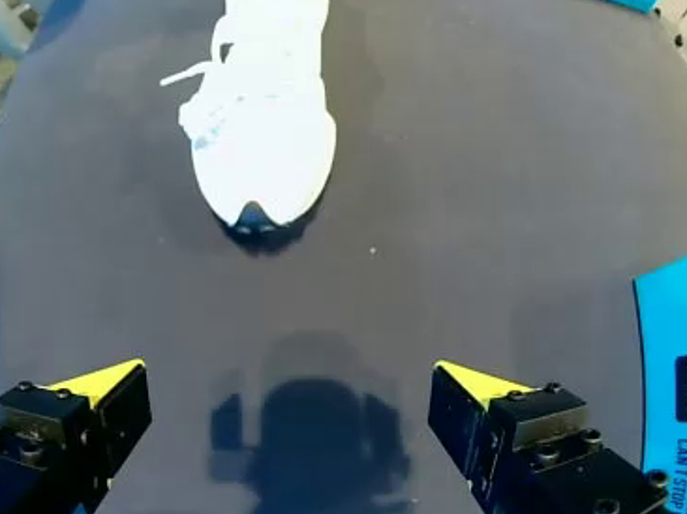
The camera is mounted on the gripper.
[INFO] the surface at x=61, y=212 depth (from camera): 279 mm
[INFO] spatial distance the sneaker located at x=265, y=83 to the surface at x=74, y=74: 267 mm
[INFO] range to the sneaker located at x=265, y=83: 232 mm
[INFO] the surface at x=85, y=344 z distance from camera: 254 mm
[INFO] the surface at x=535, y=254 ↔ the surface at x=363, y=120 distance: 181 mm
[INFO] farther one between the surface at x=363, y=120 and the surface at x=372, y=419: the surface at x=363, y=120
[INFO] range to the surface at x=346, y=44: 341 mm
